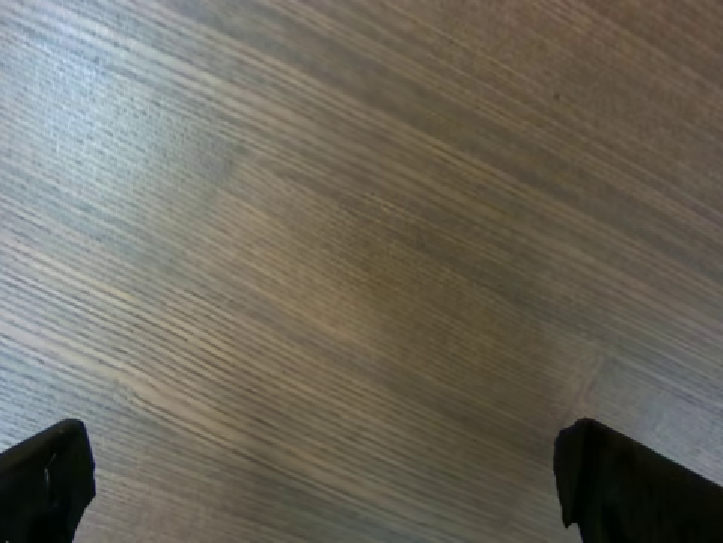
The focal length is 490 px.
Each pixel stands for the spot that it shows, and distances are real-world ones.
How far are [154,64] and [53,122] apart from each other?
0.039 m

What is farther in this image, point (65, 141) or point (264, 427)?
point (264, 427)

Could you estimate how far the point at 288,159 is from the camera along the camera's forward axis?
171 millimetres

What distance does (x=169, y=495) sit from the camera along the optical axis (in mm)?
177

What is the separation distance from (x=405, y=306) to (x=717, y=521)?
127mm

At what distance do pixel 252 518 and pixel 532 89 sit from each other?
192 mm

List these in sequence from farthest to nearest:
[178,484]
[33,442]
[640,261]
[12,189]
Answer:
[640,261], [178,484], [12,189], [33,442]

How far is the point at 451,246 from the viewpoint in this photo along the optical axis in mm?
185

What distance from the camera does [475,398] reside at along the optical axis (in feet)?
0.638

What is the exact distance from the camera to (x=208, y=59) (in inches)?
6.39

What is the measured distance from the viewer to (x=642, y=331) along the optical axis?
204 millimetres

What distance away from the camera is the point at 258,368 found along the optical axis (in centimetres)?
17.8

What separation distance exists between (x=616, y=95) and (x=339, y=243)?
119 millimetres

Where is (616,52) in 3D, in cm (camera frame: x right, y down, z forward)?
(9.5, -8.2, 18.8)

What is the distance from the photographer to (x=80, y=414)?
16.8cm

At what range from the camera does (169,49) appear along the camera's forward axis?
160 millimetres

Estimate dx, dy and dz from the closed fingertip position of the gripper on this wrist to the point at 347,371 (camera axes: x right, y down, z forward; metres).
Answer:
(0.001, 0.004, 0.089)

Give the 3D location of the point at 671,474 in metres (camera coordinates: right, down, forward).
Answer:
(0.045, 0.029, 0.072)

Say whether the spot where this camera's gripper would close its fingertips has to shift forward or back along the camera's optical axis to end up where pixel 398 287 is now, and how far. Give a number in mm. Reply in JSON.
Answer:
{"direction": "forward", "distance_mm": 89}

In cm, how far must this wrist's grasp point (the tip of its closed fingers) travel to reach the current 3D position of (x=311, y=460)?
9.9

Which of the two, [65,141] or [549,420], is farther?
[549,420]

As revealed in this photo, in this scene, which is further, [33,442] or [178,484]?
[178,484]

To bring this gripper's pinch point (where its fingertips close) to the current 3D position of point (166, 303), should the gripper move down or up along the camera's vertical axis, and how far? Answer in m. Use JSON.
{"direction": "up", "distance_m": 0.023}

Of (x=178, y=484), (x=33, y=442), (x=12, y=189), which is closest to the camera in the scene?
(x=33, y=442)

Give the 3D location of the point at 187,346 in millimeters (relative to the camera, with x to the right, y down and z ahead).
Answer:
(-63, 27, 172)

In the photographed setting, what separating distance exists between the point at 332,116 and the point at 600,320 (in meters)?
0.132

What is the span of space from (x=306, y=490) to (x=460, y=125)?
14.9 cm
